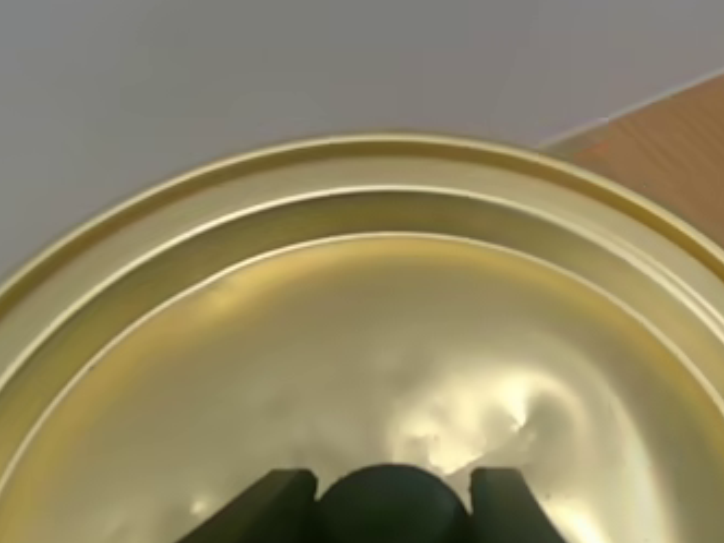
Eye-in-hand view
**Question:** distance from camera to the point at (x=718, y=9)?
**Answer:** 381 millimeters

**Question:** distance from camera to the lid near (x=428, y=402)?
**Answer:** 152 millimeters

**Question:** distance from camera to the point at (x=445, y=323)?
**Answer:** 156 millimeters

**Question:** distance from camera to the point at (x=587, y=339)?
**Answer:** 152 millimeters

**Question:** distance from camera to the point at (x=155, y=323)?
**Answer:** 159 millimeters

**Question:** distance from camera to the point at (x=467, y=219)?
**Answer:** 159 millimeters

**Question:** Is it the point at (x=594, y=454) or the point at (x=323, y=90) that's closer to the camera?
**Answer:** the point at (x=594, y=454)

